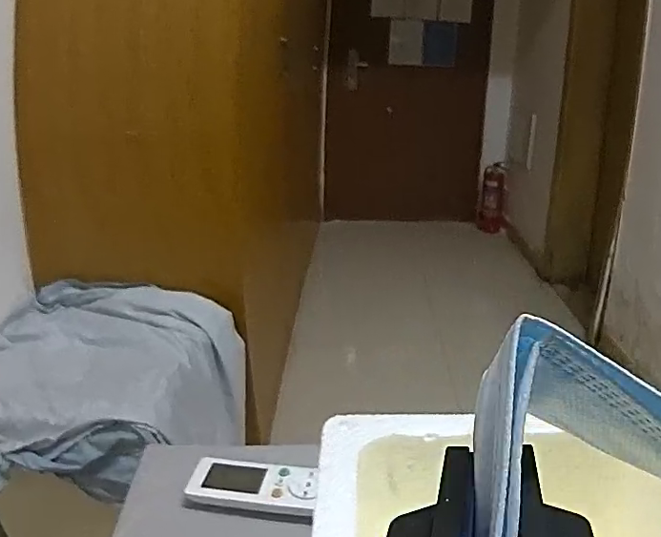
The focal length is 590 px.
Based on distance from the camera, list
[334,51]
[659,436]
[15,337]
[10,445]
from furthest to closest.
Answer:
[334,51], [15,337], [10,445], [659,436]

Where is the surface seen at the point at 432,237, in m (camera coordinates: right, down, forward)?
(0.631, -0.190, 3.617)

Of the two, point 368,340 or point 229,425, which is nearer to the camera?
point 229,425

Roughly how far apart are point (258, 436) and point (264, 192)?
0.694m

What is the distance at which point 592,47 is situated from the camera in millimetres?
2461

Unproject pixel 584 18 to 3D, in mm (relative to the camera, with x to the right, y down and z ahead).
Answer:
(1131, -1220, 2426)

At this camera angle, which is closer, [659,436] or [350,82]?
[659,436]

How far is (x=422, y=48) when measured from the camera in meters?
3.574

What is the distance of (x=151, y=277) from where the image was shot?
142.2cm

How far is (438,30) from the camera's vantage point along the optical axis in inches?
138.82

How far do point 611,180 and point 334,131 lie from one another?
1.985 metres

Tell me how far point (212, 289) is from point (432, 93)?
8.846 ft

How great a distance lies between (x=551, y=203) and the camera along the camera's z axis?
278.1cm

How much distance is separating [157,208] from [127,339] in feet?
1.047

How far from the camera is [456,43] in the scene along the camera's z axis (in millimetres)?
3546

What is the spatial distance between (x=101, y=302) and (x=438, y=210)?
2.917 metres

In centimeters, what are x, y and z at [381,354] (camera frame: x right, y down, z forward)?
(19.3, 33.1, 225.6)

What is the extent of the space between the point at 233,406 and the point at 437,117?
2.855m

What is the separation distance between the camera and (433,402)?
1.919 metres

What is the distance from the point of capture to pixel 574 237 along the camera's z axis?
278.3cm

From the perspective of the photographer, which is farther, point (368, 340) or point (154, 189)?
point (368, 340)

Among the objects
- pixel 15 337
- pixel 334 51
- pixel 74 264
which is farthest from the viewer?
pixel 334 51

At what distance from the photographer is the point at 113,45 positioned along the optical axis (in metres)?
1.230
